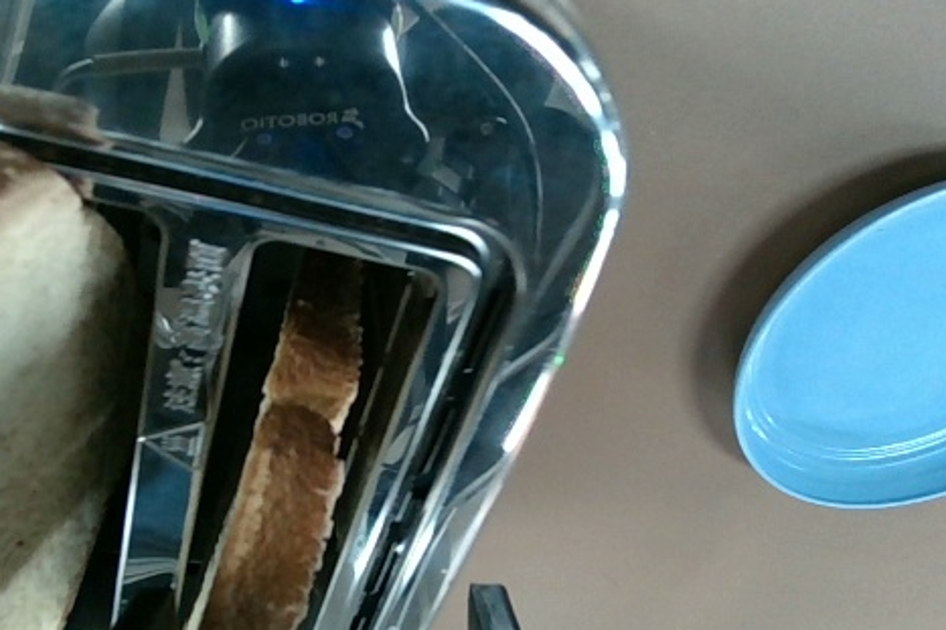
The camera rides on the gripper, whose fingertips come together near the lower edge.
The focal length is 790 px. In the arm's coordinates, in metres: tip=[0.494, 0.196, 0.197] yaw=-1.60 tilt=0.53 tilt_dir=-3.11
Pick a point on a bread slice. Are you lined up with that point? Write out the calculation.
Bread slice: at (252, 608)
Spot straight below the gripper: (324, 507)
Error right in the image: about -0.011 m
Error up in the image: about 0.025 m, after correcting for the viewing angle (in raw pixels, the point is below the landing spot)
Image right, in the arm's axes = (cos(yaw), sin(yaw)) = (cos(-1.60), sin(-1.60)) = (-0.029, -1.000)
Image up, in the arm's axes = (-sin(yaw), cos(yaw)) = (1.000, -0.029)
Move = error right * image right + error up * image up = -0.011 * (-0.029, -1.000) + 0.025 * (1.000, -0.029) = (0.025, 0.010) m
Target = tip + move = (0.494, 0.196) + (0.025, 0.010) = (0.519, 0.206) m
Length of the move = sqrt(0.025^2 + 0.010^2) = 0.027 m
Lined up (within 0.02 m)? 0.027 >= 0.02, so no
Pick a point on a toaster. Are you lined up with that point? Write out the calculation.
Toaster: at (319, 67)
Spot straight below the gripper: (324, 507)
Error right in the image: about 0.005 m
Error up in the image: about 0.107 m
Image right, in the arm's axes = (cos(yaw), sin(yaw)) = (cos(-1.60), sin(-1.60)) = (-0.029, -1.000)
Image up, in the arm's axes = (-sin(yaw), cos(yaw)) = (1.000, -0.029)
Move = error right * image right + error up * image up = 0.005 * (-0.029, -1.000) + 0.107 * (1.000, -0.029) = (0.107, -0.008) m
Target = tip + move = (0.494, 0.196) + (0.107, -0.008) = (0.601, 0.188) m
Length of the move = sqrt(0.107^2 + (-0.008)^2) = 0.107 m
Lined up (within 0.02 m)? 0.107 >= 0.02, so no
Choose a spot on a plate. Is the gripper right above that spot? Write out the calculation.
Plate: at (878, 365)
Spot straight below the gripper: (324, 507)
Error right in the image: about 0.273 m
Error up in the image: about -0.103 m, after correcting for the viewing angle (in raw pixels, the point is above the landing spot)
Image right, in the arm's axes = (cos(yaw), sin(yaw)) = (cos(-1.60), sin(-1.60)) = (-0.029, -1.000)
Image up, in the arm's axes = (-sin(yaw), cos(yaw)) = (1.000, -0.029)
Move = error right * image right + error up * image up = 0.273 * (-0.029, -1.000) + (-0.103) * (1.000, -0.029) = (-0.111, -0.270) m
Target = tip + move = (0.494, 0.196) + (-0.111, -0.270) = (0.383, -0.074) m
Length of the move = sqrt((-0.111)^2 + (-0.270)^2) = 0.292 m
Lined up (within 0.02 m)? 0.292 >= 0.02, so no
